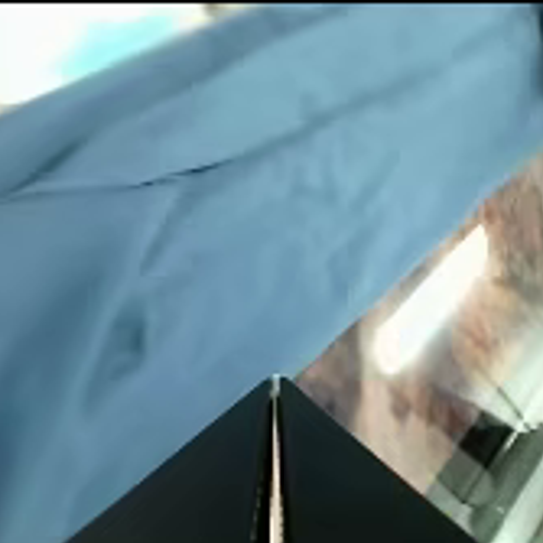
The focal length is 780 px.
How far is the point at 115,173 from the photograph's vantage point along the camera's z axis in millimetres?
287

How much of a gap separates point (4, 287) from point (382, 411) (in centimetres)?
24.7

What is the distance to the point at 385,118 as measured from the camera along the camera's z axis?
1.363ft

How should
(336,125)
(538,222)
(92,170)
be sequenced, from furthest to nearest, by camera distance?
(538,222), (336,125), (92,170)

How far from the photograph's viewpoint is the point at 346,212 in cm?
39.8

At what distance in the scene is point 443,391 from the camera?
481 millimetres

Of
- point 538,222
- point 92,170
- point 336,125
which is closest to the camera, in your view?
point 92,170

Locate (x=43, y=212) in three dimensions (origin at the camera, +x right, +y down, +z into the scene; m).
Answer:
(-0.077, -0.020, 0.264)

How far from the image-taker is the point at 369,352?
1.393 ft

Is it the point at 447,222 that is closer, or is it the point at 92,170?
the point at 92,170

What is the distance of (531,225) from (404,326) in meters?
0.161

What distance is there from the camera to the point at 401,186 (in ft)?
1.411

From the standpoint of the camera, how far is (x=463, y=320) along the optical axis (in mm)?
493

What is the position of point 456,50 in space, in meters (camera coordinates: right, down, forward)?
(0.108, -0.129, 0.459)

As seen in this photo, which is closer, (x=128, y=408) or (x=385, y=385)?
(x=128, y=408)

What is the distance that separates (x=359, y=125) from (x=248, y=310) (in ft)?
0.386

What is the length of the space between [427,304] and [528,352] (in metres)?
0.140

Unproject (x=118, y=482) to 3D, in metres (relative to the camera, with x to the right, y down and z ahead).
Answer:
(-0.061, 0.084, 0.310)

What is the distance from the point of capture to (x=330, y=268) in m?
0.391

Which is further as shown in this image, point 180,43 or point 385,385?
point 385,385

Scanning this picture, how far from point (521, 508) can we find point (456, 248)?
227 millimetres

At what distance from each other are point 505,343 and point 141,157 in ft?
1.080

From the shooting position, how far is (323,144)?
1.253 feet
